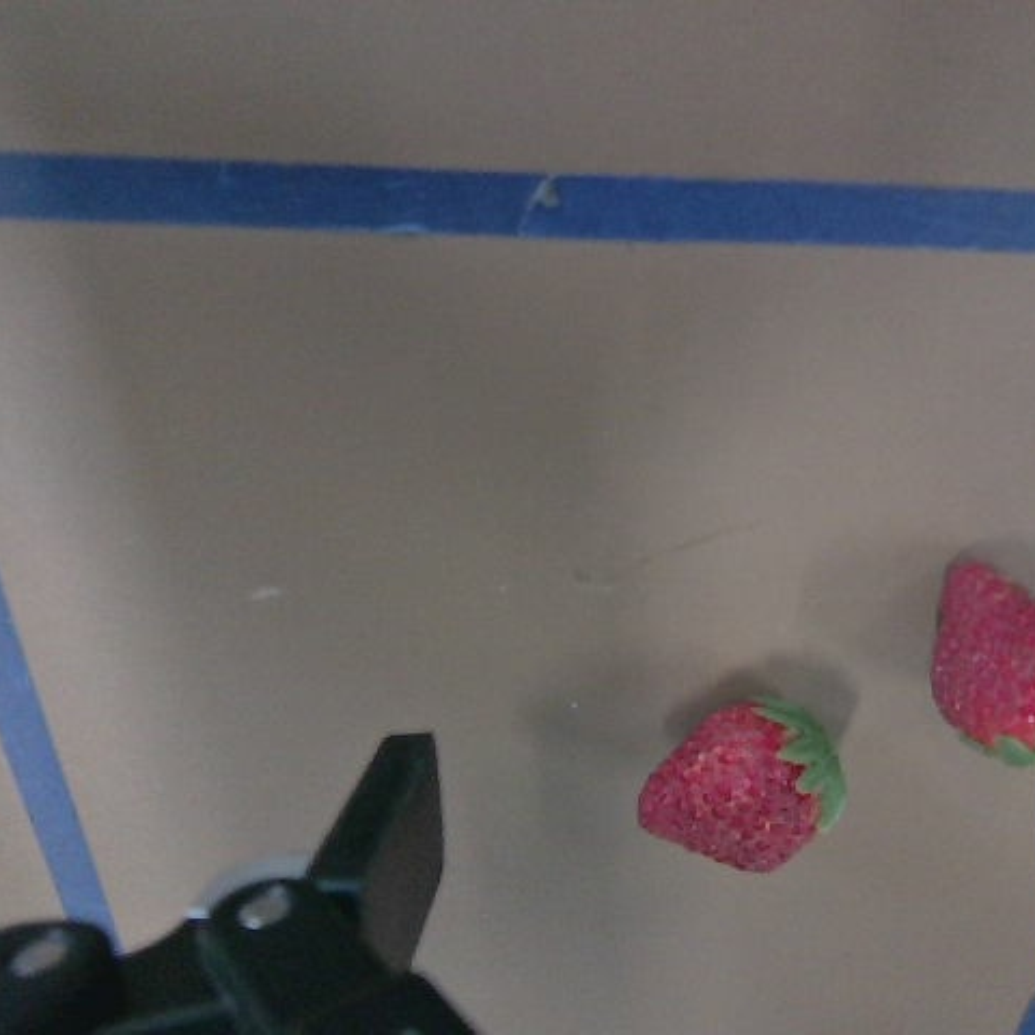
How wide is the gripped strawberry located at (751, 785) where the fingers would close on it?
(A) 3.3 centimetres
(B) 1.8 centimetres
A

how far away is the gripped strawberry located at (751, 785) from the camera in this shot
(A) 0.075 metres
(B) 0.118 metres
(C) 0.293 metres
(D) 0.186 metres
D

